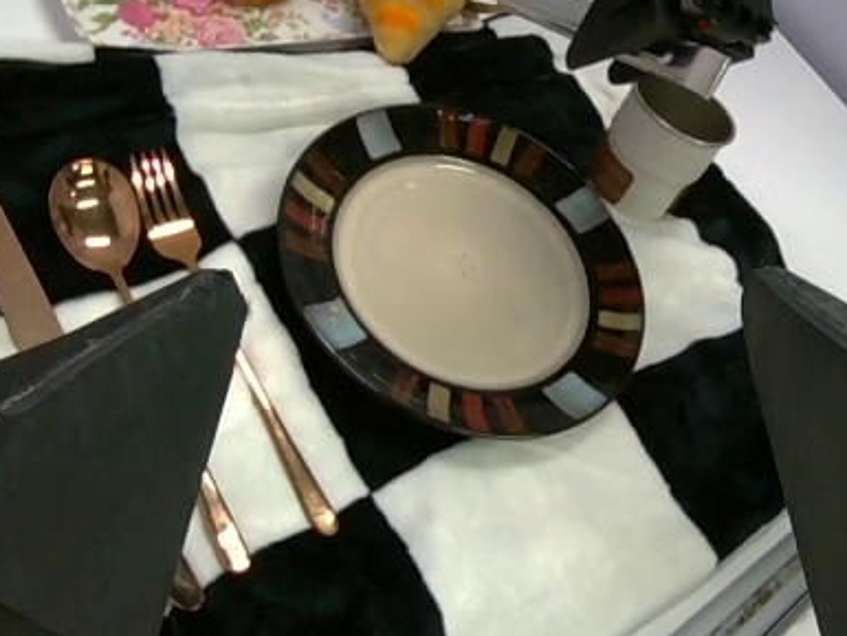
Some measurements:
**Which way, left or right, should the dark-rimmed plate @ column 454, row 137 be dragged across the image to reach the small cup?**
Right.

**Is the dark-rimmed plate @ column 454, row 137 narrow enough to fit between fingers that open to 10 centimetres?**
No.

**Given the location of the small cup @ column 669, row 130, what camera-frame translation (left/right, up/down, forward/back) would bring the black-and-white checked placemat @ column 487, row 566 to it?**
10.9 centimetres to the right / 21.1 centimetres up / 14.6 centimetres forward.

